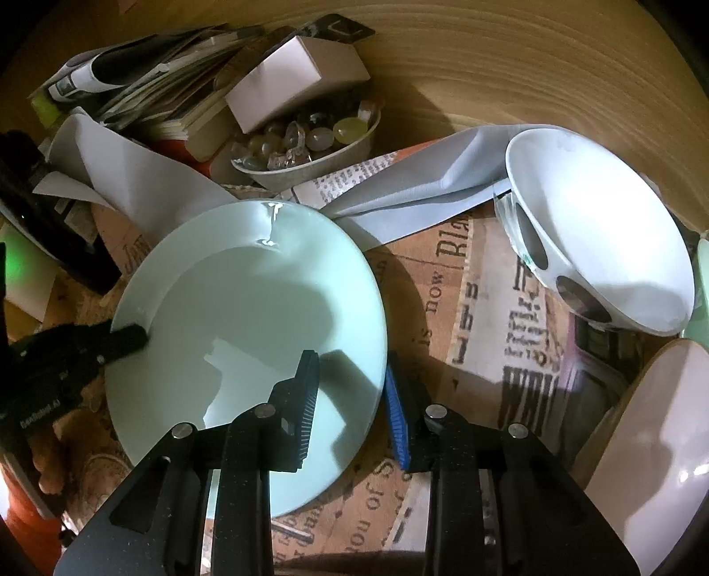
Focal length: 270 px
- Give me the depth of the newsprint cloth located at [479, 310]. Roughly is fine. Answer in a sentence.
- The newsprint cloth located at [479, 310] is at a depth of 12 centimeters.
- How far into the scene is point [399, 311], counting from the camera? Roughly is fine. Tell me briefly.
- The range from the camera to point [399, 311] is 13 centimeters.
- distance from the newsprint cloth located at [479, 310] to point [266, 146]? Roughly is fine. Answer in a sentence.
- The actual distance between the newsprint cloth located at [479, 310] and point [266, 146] is close to 15 centimeters.
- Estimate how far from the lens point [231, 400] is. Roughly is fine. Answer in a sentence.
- From the viewpoint of this photo, point [231, 400] is 12 centimeters away.
